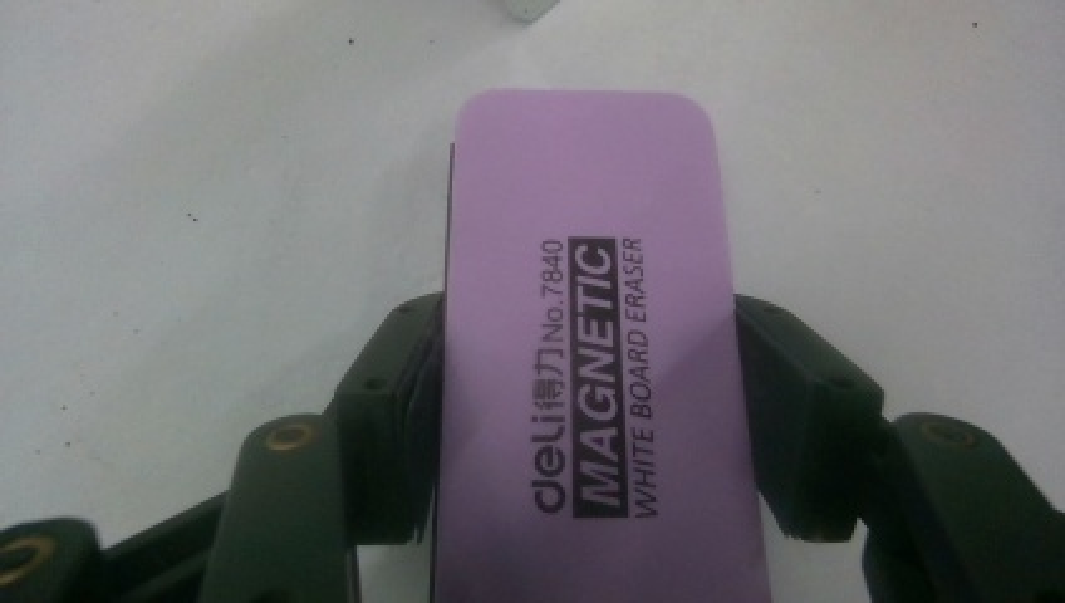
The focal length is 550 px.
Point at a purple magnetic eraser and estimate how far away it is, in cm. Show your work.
Location: (596, 501)
Opposite edges: (445, 346), (734, 346)
Apparent size = 734 - 445 = 289 px
Real size ≈ 4.6 cm
Distance from the camera = focal length * real size / apparent size = 550 * 4.6 / 289 = 8.8 cm
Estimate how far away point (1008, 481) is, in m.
0.06
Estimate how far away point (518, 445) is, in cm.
8.2
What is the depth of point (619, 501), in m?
0.08
